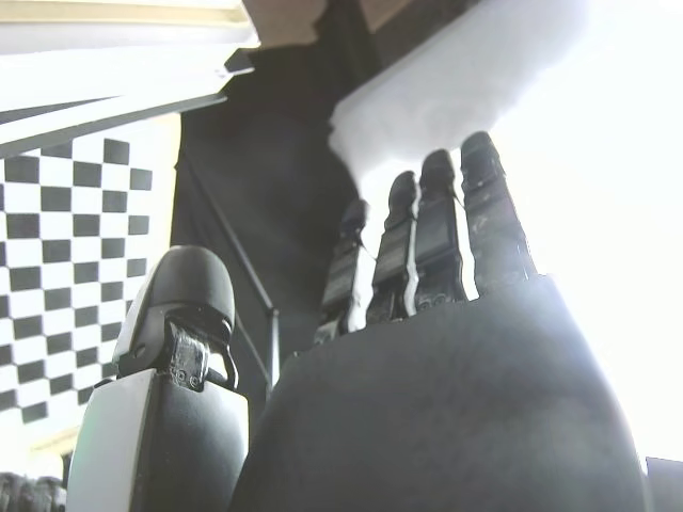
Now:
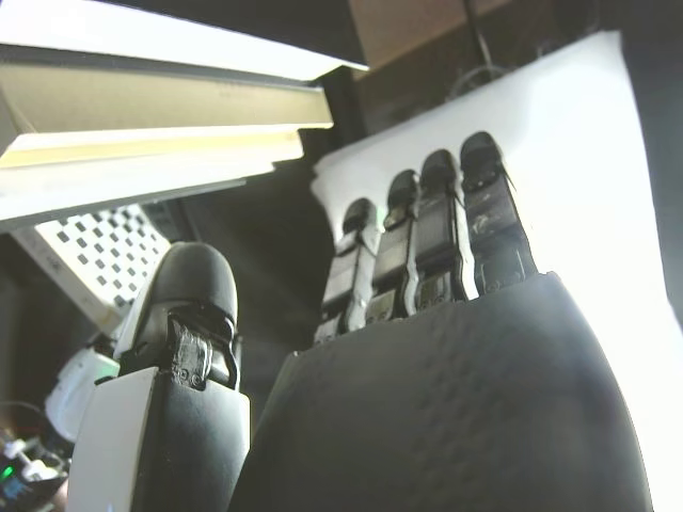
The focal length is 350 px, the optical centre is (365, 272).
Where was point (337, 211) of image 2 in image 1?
[358, 164]
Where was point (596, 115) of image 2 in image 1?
out of view
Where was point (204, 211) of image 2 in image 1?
[222, 185]
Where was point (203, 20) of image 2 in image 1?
out of view
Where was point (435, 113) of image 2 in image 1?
[457, 25]
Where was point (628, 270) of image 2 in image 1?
out of view
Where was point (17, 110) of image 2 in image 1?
out of view
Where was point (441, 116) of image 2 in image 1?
[464, 28]
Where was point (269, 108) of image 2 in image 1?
out of view
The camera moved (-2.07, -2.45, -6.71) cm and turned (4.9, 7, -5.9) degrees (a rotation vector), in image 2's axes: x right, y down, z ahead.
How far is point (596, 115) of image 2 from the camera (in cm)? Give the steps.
Same point in image 1: out of view, so can't triangulate
Depth by eye: about 49.8 cm
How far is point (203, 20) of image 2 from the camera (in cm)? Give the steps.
Same point in image 1: out of view, so can't triangulate
Depth by eye: about 11.4 cm
